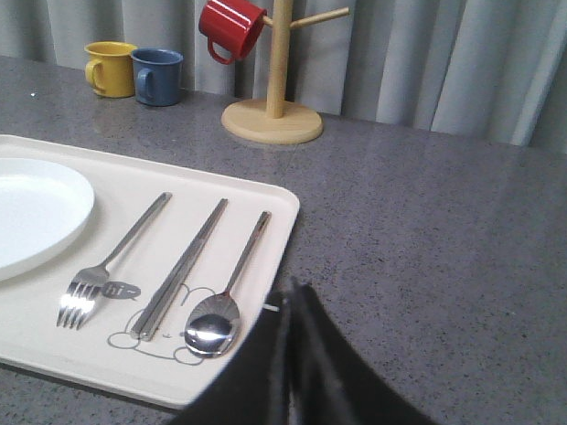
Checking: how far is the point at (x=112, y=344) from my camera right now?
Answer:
Roughly 31.0 centimeters.
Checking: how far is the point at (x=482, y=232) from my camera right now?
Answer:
Roughly 47.3 centimeters.
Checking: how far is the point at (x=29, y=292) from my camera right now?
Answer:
Roughly 34.1 centimeters.
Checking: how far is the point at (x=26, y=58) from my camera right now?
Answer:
Roughly 80.9 centimeters.
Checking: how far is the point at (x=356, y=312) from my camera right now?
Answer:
Roughly 35.9 centimeters.
